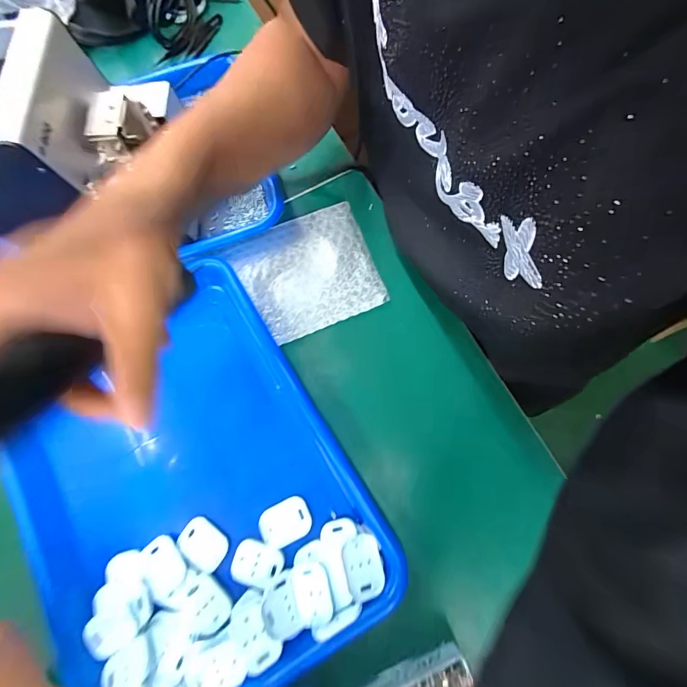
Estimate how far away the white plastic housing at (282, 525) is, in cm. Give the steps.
Edges: (261, 536), (309, 510)
Real size ≈ 4.4 cm
Size in pixels = √((309 - 261)² + (536 - 510)²) = 55 px
Focal length ≈ 360 px
Distance from the camera = focal length × real size / size in pixels = 360 × 4.4 / 55 = 28.8 cm
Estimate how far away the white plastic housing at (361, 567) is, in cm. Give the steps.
Edges: (357, 534), (372, 599)
Real size ≈ 4.9 cm
Size in pixels = √((372 - 357)² + (599 - 534)²) = 67 px
Distance from the camera = focal length × real size / size in pixels = 360 × 4.9 / 67 = 26.3 cm
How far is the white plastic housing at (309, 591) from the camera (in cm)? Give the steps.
Edges: (305, 563), (318, 626)
Real size ≈ 4.7 cm
Size in pixels = √((318 - 305)² + (626 - 563)²) = 64 px
Distance from the camera = focal length × real size / size in pixels = 360 × 4.7 / 64 = 26.4 cm
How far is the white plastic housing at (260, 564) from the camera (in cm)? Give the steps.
Edges: (234, 553), (282, 571)
Real size ≈ 4.0 cm
Size in pixels = √((282 - 234)² + (571 - 553)²) = 51 px
Distance from the camera = focal length × real size / size in pixels = 360 × 4.0 / 51 = 28.2 cm
